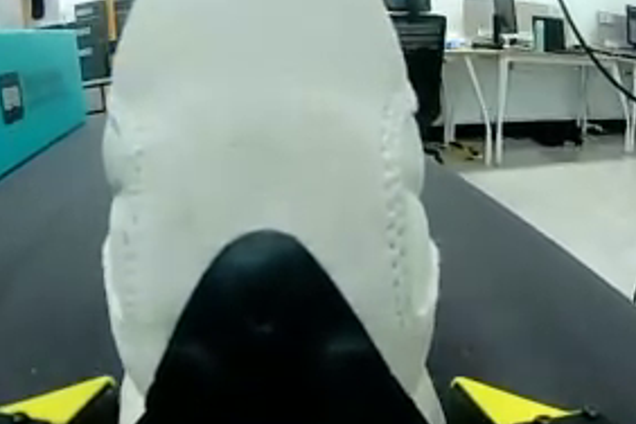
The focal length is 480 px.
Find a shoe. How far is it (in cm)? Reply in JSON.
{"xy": [262, 107], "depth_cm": 6.6}
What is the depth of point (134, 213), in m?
0.073
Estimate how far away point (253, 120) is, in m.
0.067
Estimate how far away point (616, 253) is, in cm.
166.8
